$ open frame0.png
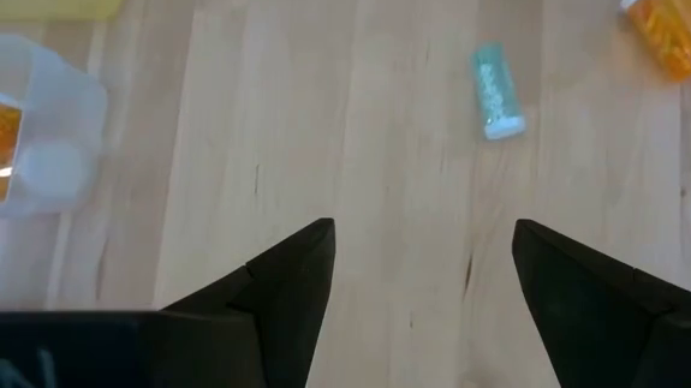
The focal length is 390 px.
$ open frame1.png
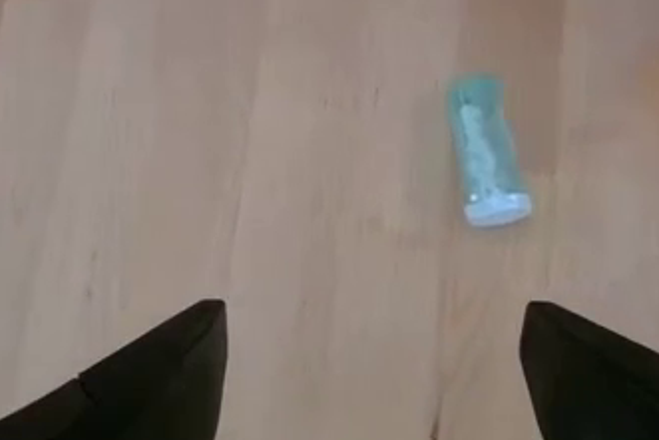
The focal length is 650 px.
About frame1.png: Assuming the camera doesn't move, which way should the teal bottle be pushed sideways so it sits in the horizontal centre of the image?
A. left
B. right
A. left
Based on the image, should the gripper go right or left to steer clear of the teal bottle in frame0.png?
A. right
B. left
B. left
